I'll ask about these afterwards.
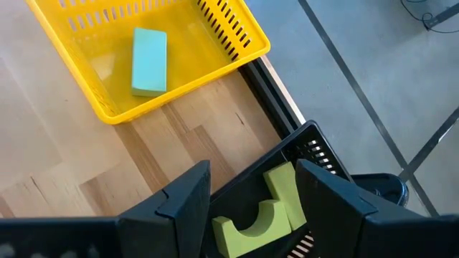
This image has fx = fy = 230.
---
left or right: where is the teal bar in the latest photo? left
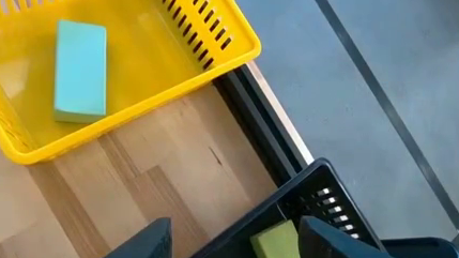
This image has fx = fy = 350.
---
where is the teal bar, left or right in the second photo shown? left
